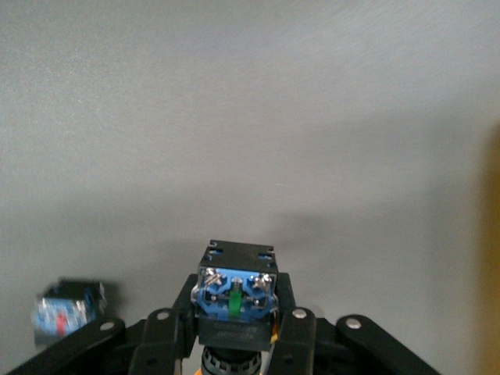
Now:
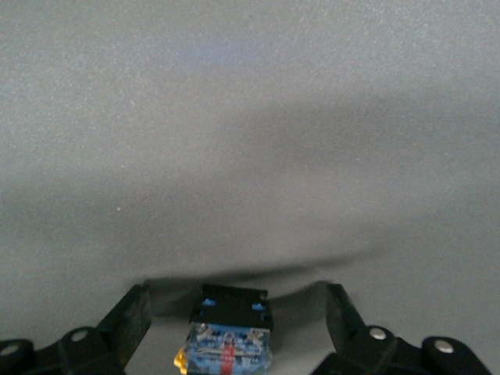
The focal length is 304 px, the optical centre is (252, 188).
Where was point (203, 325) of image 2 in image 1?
[43, 299]
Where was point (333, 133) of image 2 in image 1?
[128, 182]
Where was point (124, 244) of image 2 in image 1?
[4, 251]
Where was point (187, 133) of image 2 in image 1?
[38, 183]
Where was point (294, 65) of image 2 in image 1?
[98, 143]
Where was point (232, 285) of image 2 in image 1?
[78, 276]
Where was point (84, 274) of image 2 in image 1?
out of view
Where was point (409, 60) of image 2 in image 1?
[167, 140]
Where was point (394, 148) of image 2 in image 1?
[167, 190]
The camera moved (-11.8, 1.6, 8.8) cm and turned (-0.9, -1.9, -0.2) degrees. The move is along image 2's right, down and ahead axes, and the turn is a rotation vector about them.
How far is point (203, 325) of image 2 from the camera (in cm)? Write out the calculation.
Match in image 1: (43, 299)
Lens distortion: small
Without the rotation = (43, 299) rotated by (0.9, 1.9, 0.2) degrees = (58, 291)
Disparity in x = 58 - 203 = -145 px
Pixels from centre = 58 - 252 = -194 px
Depth = (focal length * move right - pixels from centre * move ahead) / disparity = (304 * (-11.8) - (-194) * 8.8) / (-145) = (-3587.2 - (-1707.2)) / (-145) = -1880 / (-145) = 13.0 cm
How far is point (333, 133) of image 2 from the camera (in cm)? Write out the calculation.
Match in image 1: (128, 182)
Lens distortion: small
Without the rotation = (128, 182) rotated by (0.9, 1.9, 0.2) degrees = (140, 177)
Disparity in x = 140 - 333 = -193 px
Pixels from centre = 140 - 252 = -112 px
Depth = (focal length * move right - pixels from centre * move ahead) / disparity = (304 * (-11.8) - (-112) * 8.8) / (-193) = (-3587.2 - (-985.6)) / (-193) = -2601.6 / (-193) = 13.5 cm
